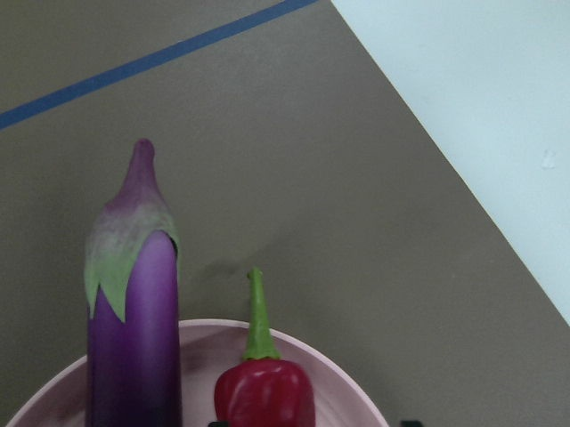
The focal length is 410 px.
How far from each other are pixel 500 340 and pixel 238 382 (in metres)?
0.158

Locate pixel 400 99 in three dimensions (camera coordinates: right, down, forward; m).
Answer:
(0.078, -0.079, 0.281)

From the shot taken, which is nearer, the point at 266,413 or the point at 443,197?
the point at 266,413

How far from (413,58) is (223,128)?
0.774 ft

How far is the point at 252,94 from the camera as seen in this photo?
270 millimetres

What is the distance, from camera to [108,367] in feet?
0.509

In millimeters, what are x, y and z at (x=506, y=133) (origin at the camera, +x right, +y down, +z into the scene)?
(206, -76, 385)

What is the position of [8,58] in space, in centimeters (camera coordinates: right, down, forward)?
(-17.4, -9.9, 25.8)

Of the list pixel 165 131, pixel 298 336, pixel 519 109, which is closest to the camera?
pixel 298 336

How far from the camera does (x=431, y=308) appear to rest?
0.785 ft

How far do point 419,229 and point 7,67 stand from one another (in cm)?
27.4

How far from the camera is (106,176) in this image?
24.2cm

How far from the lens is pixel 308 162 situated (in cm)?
25.9

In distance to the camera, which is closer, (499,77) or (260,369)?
(260,369)

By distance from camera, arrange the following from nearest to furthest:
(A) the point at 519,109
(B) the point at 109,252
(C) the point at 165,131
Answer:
(B) the point at 109,252 → (C) the point at 165,131 → (A) the point at 519,109

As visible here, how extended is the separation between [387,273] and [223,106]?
0.146m

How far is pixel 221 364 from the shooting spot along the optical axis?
205mm

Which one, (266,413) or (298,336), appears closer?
(266,413)

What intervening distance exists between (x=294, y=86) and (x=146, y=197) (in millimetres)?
147

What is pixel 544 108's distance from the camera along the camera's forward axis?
398 millimetres

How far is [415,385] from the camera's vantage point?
0.739 feet

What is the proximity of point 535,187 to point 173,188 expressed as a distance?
1.037 feet

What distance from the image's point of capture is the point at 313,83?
10.92 inches
